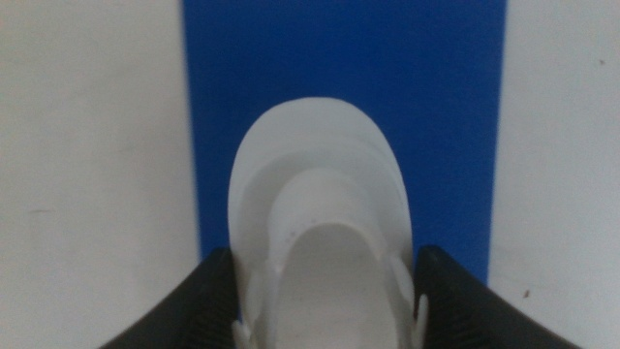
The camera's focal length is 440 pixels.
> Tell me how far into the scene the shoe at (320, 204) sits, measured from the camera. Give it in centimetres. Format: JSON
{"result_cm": 14.9}
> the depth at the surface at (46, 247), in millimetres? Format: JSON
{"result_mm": 161}
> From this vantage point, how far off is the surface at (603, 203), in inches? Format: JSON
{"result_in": 5.8}
